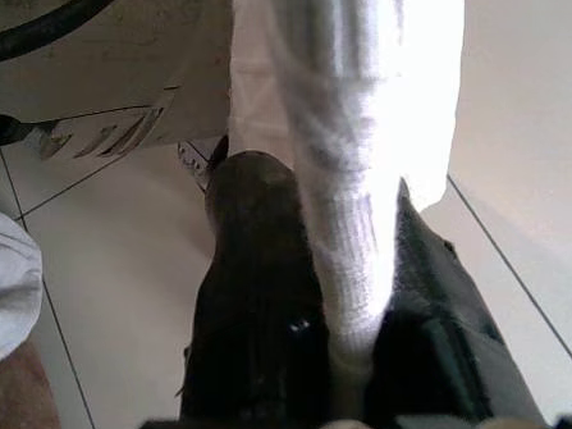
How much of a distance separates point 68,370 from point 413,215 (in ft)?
2.597

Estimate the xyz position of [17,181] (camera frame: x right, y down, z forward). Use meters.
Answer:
(-0.448, -0.055, 0.825)

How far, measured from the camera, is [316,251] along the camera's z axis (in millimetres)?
64

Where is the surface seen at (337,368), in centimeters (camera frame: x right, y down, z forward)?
(0.6, 1.9, 6.5)

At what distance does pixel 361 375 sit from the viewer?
6.5cm

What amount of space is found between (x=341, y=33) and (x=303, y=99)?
1.1 cm

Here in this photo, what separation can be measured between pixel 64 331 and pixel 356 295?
80.0cm

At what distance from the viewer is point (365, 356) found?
0.064m

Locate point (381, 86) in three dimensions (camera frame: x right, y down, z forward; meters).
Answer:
(0.014, -0.019, 0.076)

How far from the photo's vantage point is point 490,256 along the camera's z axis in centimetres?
62.1

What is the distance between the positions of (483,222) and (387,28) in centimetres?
56.7

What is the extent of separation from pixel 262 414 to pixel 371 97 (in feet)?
0.152

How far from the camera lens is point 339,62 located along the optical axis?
0.245 feet

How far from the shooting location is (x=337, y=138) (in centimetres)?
7.7

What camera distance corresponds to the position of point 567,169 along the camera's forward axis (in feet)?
1.929

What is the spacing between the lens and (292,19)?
7.3 centimetres

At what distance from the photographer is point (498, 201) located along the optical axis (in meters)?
0.596

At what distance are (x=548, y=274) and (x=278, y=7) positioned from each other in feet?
1.918
